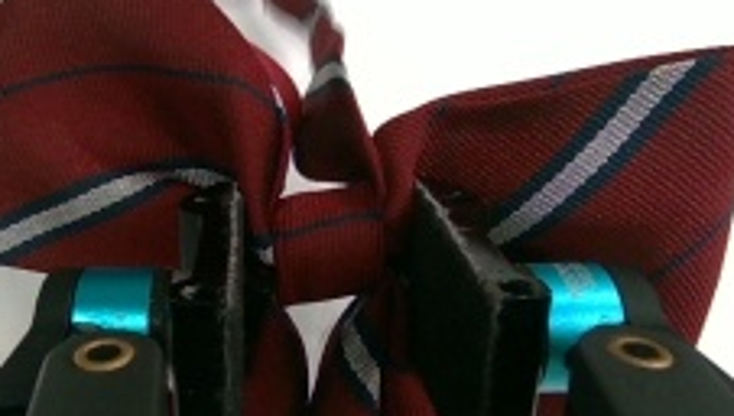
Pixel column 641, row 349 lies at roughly 2.9 inches from the camera.
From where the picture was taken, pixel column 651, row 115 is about 3.6 inches away.
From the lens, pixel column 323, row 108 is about 4.2 inches away.
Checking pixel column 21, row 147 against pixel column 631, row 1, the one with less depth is pixel column 21, row 147.
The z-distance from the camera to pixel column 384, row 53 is 7.8 inches.
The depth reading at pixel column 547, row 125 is 3.7 inches.
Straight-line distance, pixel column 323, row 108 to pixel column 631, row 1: 6.4 inches.
